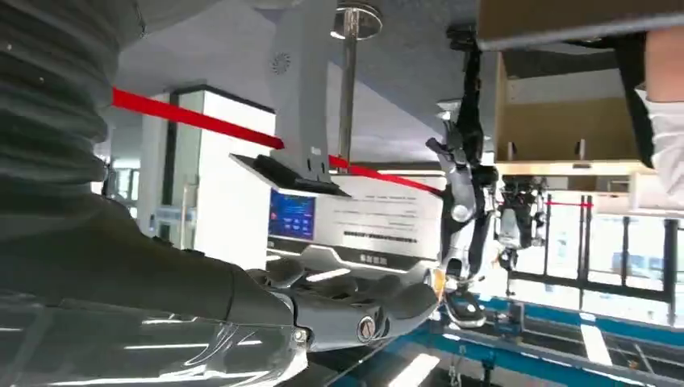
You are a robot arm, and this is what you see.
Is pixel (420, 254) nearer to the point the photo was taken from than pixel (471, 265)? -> no
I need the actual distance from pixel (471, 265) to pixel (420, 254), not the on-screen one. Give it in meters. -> Just about 6.03m.
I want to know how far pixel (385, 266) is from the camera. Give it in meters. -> 7.90m from the camera.
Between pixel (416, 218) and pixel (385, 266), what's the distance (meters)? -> My estimate is 1.29m.
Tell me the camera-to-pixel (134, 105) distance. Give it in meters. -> I'd say 0.97m.
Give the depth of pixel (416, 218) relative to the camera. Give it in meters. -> 7.79m from the camera.
